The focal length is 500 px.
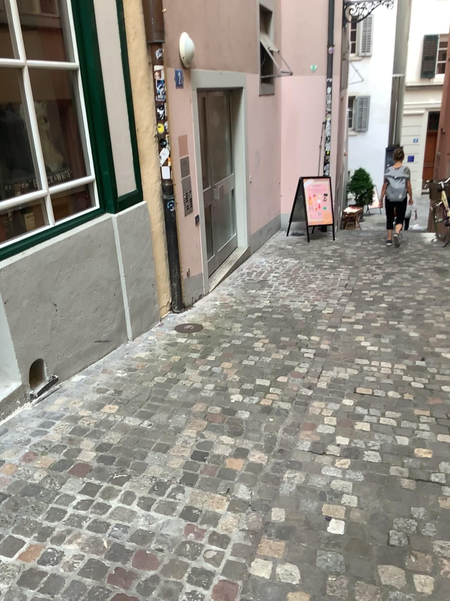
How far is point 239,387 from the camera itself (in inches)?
134

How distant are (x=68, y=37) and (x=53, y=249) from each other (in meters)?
1.44

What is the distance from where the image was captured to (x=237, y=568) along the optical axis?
1.92 m

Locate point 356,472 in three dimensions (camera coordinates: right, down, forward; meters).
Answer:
(0.66, 0.89, 2.48)

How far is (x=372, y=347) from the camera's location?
417cm

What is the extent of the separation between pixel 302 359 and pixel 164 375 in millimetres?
1109

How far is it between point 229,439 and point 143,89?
274 cm

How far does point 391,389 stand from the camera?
3.39m

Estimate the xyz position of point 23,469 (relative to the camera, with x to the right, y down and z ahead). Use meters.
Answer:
(-0.98, 0.86, 2.44)

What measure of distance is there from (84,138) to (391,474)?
9.50 ft

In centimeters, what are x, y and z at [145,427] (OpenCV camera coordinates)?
(-45, 76, 285)

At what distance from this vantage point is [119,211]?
3.91 m

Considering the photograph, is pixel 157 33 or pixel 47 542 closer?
pixel 47 542

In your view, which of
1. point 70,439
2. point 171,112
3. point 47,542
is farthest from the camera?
point 171,112

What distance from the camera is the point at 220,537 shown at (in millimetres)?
2051

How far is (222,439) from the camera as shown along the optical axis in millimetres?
2764

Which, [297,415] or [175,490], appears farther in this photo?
[297,415]

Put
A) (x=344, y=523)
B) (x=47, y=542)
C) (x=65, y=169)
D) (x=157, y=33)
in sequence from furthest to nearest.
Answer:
(x=157, y=33) > (x=65, y=169) > (x=344, y=523) > (x=47, y=542)

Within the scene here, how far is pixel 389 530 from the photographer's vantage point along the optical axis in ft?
6.86

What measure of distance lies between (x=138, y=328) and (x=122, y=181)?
126 cm

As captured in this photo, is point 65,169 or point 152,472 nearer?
point 152,472

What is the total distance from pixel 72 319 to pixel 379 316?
2.99 metres

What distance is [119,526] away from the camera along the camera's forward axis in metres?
2.10
